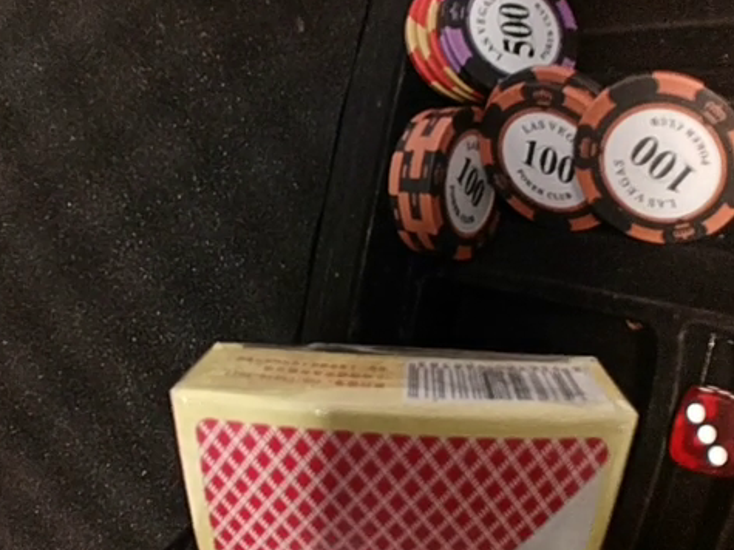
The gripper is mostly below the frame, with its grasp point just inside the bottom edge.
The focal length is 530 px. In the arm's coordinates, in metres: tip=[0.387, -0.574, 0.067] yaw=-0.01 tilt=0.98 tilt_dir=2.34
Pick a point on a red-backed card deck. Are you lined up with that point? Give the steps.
Red-backed card deck: pixel (394, 505)
Spot straight below the gripper: (394, 547)
Offset right in the image: about 0.021 m
Offset up in the image: about 0.016 m
Image right, in the arm's axes = (cos(yaw), sin(yaw)) = (cos(-0.01), sin(-0.01)) = (1.000, -0.010)
Image up, in the arm's axes = (-sin(yaw), cos(yaw)) = (0.010, 1.000)
Move = offset right * image right + offset up * image up = 0.021 * (1.000, -0.010) + 0.016 * (0.010, 1.000) = (0.021, 0.016) m
Goal = tip + move = (0.387, -0.574) + (0.021, 0.016) = (0.408, -0.558) m
Distance to move = sqrt(0.021^2 + 0.016^2) = 0.026 m
Lined up (within 0.02 m)? 0.026 >= 0.02, so no
